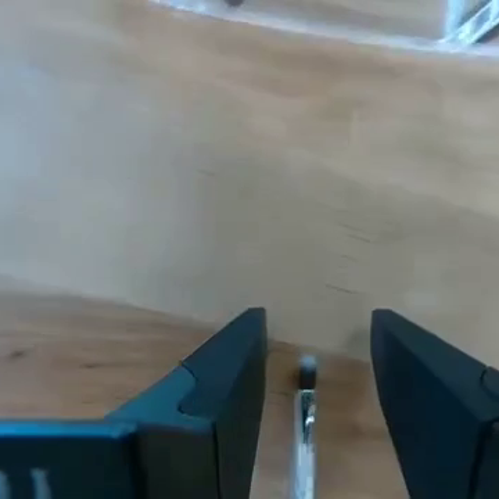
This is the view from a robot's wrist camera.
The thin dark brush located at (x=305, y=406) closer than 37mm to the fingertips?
yes
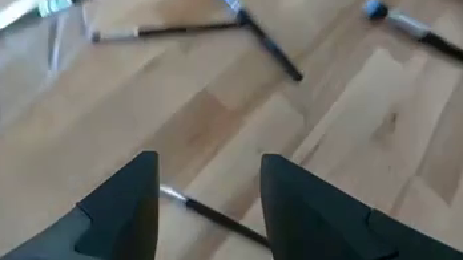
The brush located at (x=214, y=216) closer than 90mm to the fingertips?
no
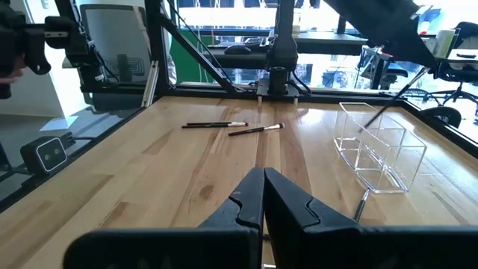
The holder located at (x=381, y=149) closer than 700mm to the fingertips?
yes
